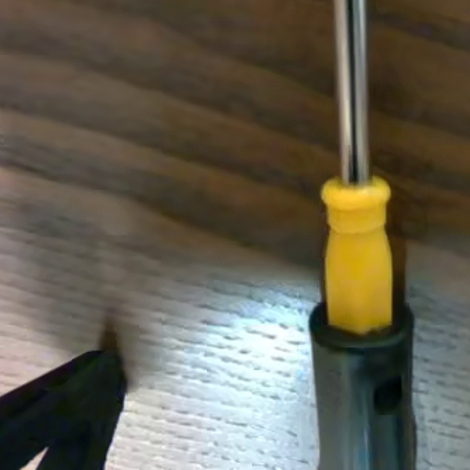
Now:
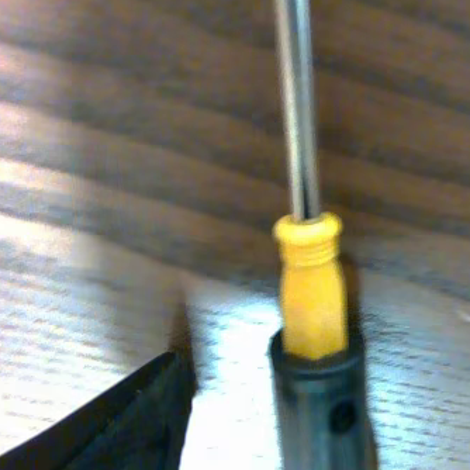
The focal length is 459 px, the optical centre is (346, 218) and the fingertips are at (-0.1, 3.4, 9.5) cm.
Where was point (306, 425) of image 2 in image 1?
[348, 401]
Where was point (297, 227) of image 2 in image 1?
[344, 190]
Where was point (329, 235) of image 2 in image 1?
[379, 201]
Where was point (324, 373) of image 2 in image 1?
[370, 348]
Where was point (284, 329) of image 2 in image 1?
[328, 300]
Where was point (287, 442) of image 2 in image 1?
[324, 420]
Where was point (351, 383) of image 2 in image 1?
[397, 359]
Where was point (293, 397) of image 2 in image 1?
[335, 372]
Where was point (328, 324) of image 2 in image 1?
[375, 295]
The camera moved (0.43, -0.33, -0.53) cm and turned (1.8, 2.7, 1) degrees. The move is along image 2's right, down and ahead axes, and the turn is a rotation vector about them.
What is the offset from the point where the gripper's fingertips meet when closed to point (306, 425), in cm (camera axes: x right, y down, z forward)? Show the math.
Match in image 1: (348, 401)
Lens distortion: small
With the camera's turn undone = (348, 401) rotated by (-1.8, -2.7, -1) degrees = (330, 418)
Parallax in x = 330 - 306 = 24 px
Pixels from centre = 330 - 346 = -16 px
Depth = (focal length * move right - pixels from centre * move ahead) / parallax = (459 * 0.43 - (-16) * (-0.53)) / 24 = (197.37 - 8.48) / 24 = 188.89 / 24 = 7.9 cm
Right of the camera = (x - centre x) * depth / focal length = (306 - 346) * 7.9 / 459 = -0.7 cm
Down from the camera = (y - centre y) * depth / focal length = (425 - 218) * 7.9 / 459 = 3.6 cm
Offset = (right, down, depth) - fingertips = (-0.7, 3.6, 7.9) - (-0.1, 3.4, 9.5) = (-0.6, 0.2, -1.6) cm
Between the fingers? yes
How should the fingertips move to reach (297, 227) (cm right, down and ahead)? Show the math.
Match in image 1: (344, 190)
Lens distortion: small
With the camera's turn undone = (344, 190) rotated by (-1.8, -2.7, -1) degrees = (322, 205)
Parallax in x = 322 - 297 = 25 px
Pixels from centre = 322 - 346 = -24 px
Depth = (focal length * move right - pixels from centre * move ahead) / parallax = (459 * 0.43 - (-24) * (-0.53)) / 25 = (197.37 - 12.72) / 25 = 184.65 / 25 = 7.4 cm
Right of the camera = (x - centre x) * depth / focal length = (297 - 346) * 7.4 / 459 = -0.8 cm
Down from the camera = (y - centre y) * depth / focal length = (227 - 218) * 7.4 / 459 = 0.1 cm
Offset = (right, down, depth) - fingertips = (-0.8, 0.1, 7.4) - (-0.1, 3.4, 9.5) = (-0.7, -3.3, -2.1) cm
Between the fingers? no
